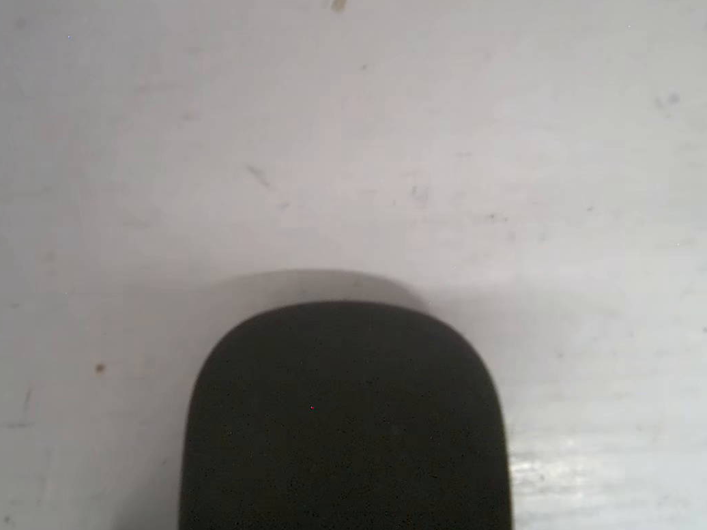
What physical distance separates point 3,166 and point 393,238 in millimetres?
76

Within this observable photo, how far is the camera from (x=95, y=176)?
0.086 metres

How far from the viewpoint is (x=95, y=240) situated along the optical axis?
0.086 m

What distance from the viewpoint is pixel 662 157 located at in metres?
0.095

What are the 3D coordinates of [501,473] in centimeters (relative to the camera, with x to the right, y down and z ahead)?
(2.5, 3.4, 8.0)

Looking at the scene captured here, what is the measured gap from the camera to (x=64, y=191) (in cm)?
8.5

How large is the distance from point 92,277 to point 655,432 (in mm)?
117

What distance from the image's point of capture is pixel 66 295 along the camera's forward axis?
0.282 ft

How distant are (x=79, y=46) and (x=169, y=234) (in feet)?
0.119

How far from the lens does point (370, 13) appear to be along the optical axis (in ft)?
0.292

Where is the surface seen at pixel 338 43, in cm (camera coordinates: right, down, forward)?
(-0.3, -3.8, 8.9)

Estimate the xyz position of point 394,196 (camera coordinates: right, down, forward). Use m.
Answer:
(0.007, -0.012, 0.091)

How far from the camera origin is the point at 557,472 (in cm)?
9.6

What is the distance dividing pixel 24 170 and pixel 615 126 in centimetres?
11.3

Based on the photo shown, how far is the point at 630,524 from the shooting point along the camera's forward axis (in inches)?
3.87

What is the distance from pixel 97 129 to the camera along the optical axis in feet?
0.280

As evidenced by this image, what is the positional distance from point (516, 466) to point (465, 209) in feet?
0.166

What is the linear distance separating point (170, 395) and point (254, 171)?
0.045m
